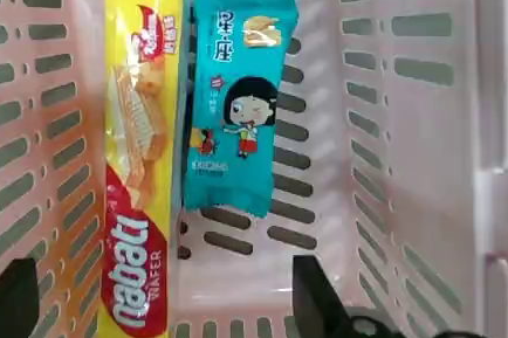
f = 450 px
### Treated as a south-up map, would the teal packet at (x=233, y=119) lie to the south of the yellow wafer packet at (x=136, y=206)?
1: yes
2: no
1: yes

### If this shot were displayed mirrored, like a selfie preview, is the teal packet at (x=233, y=119) on the left or right of the yellow wafer packet at (x=136, y=206)?
1: right
2: left
2: left

### If the image were displayed upside down on a monitor, which of the teal packet at (x=233, y=119) or the yellow wafer packet at (x=136, y=206) would a viewer see further up the screen?
1: the yellow wafer packet
2: the teal packet
1: the yellow wafer packet

### To centre the yellow wafer packet at (x=136, y=206), which direction would be productive to pan, right or left?
1: right
2: left
2: left

